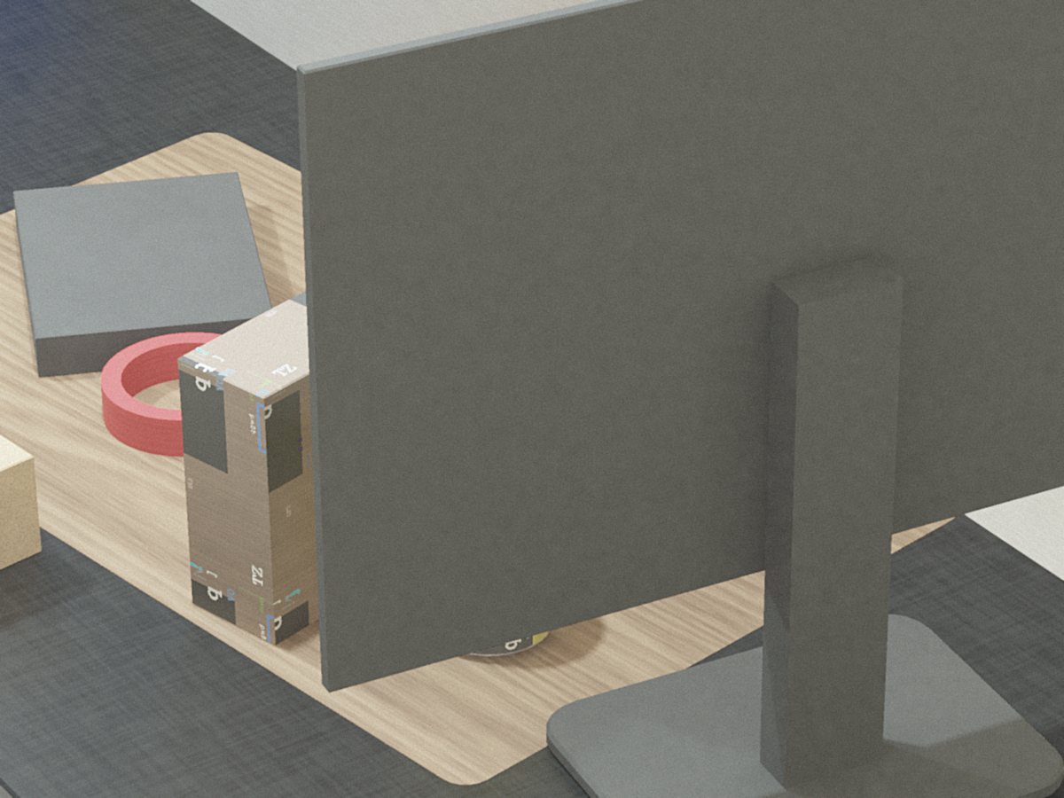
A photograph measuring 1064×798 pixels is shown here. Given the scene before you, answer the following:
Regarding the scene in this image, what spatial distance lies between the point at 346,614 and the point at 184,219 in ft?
2.17

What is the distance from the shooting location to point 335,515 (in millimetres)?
1818

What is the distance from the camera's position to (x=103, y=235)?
2.45 m

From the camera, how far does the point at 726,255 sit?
1.85 meters

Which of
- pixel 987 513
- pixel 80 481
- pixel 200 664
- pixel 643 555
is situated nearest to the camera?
pixel 643 555

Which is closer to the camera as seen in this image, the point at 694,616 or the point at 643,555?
the point at 643,555

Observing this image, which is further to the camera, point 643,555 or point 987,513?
point 987,513

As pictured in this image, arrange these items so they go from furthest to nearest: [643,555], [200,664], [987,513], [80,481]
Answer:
1. [987,513]
2. [80,481]
3. [200,664]
4. [643,555]

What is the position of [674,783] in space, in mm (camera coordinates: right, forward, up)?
(70, 1990, -188)

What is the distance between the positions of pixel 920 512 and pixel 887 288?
6.12 inches

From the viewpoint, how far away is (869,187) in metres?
1.87

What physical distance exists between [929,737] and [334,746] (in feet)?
0.97

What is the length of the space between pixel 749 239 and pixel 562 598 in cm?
19.2

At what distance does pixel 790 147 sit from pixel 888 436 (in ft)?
0.52

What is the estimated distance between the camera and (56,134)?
8.612ft

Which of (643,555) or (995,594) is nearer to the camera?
(643,555)

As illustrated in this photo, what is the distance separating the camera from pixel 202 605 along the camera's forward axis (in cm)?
214.2

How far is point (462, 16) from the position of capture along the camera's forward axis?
171.90 inches

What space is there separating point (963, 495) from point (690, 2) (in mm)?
335

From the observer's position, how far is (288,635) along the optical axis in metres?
2.12

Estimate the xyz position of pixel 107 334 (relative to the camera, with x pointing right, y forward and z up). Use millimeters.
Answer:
(-245, 2348, 37)

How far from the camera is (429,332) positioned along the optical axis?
5.889 ft

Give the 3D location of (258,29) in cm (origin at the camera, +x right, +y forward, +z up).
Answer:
(-29.2, 434.1, 39.4)
